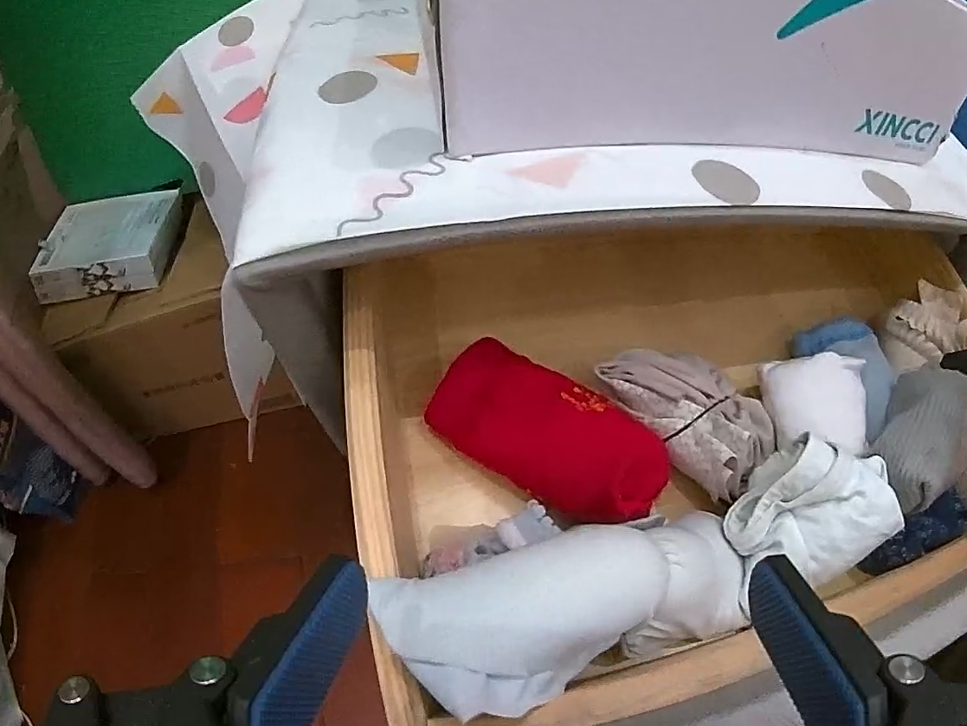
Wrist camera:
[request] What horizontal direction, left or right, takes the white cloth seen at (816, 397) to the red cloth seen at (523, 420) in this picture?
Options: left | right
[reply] left
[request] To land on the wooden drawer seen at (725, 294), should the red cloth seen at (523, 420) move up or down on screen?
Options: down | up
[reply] up
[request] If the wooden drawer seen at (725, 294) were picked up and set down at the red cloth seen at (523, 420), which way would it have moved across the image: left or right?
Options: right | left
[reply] left
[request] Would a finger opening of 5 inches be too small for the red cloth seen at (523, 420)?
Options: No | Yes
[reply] No
